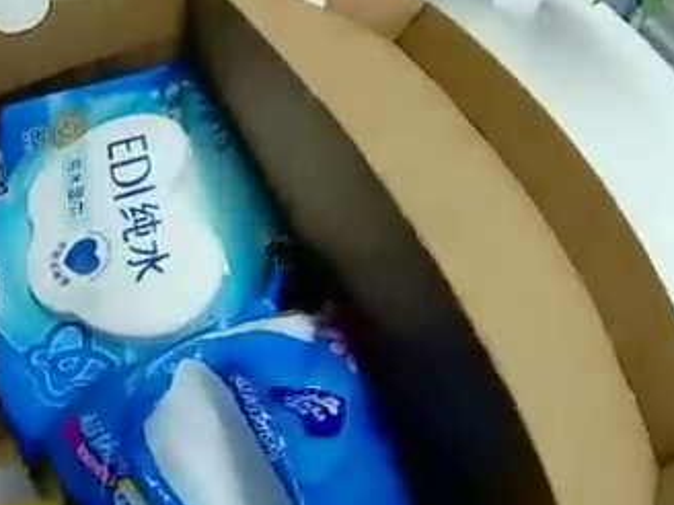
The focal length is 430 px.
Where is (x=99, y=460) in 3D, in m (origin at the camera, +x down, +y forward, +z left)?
(0.055, 0.092, 0.061)

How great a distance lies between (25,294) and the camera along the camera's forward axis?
126 millimetres

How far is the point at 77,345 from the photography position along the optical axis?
12.3 centimetres

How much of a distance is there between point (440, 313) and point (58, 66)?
0.19 metres

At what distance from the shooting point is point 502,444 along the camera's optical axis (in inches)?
3.39

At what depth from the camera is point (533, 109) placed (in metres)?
0.20

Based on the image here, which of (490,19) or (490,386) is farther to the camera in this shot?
(490,19)

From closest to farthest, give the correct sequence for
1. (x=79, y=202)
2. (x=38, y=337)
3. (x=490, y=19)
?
1. (x=38, y=337)
2. (x=79, y=202)
3. (x=490, y=19)

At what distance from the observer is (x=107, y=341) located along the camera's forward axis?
126 mm

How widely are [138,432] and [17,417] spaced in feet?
0.18

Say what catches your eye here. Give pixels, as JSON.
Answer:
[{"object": "open cardboard shoe box", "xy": [490, 255]}]

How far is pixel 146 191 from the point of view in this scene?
0.16m

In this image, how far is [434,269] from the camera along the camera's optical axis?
0.323ft

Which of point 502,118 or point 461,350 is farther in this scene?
point 502,118

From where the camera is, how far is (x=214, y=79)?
174mm

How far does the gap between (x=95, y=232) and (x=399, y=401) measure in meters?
0.12

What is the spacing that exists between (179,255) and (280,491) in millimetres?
91

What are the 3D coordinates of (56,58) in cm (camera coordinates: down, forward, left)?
(-9.4, 15.3, 11.9)
